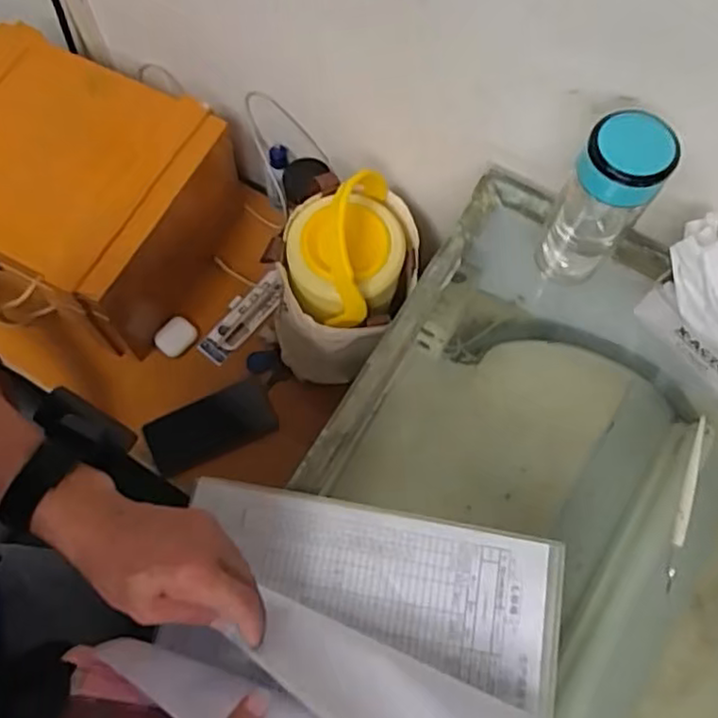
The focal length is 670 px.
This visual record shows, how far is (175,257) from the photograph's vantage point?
91.2 centimetres

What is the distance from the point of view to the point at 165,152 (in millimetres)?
800

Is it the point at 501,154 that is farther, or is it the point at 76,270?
the point at 76,270

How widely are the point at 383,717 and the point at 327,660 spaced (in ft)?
0.184

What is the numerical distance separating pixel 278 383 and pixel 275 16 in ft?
1.457

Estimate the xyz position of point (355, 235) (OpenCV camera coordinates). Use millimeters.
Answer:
(-6, -136, 735)

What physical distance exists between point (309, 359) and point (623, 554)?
0.431 metres

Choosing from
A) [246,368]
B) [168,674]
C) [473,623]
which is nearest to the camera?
[168,674]

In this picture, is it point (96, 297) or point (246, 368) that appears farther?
point (246, 368)

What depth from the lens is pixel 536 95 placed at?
0.587 meters

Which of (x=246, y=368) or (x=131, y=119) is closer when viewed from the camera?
(x=131, y=119)

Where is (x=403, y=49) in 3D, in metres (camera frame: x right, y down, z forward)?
(0.042, -0.298, 0.646)

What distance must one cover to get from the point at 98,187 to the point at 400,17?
41.3cm

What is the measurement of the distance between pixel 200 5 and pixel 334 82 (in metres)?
0.197

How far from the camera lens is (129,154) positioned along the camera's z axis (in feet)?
2.643

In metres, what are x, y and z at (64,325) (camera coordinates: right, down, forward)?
(-0.410, -0.047, 0.910)

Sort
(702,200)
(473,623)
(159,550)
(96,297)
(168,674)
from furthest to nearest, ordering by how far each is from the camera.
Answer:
(96,297) > (702,200) > (473,623) > (168,674) > (159,550)

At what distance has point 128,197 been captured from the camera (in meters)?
0.793

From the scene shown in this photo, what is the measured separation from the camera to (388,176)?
0.798 metres

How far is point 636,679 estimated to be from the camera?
0.676m

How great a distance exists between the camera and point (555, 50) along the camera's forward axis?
53.5cm

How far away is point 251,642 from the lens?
443 millimetres

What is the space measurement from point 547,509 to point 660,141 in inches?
17.05
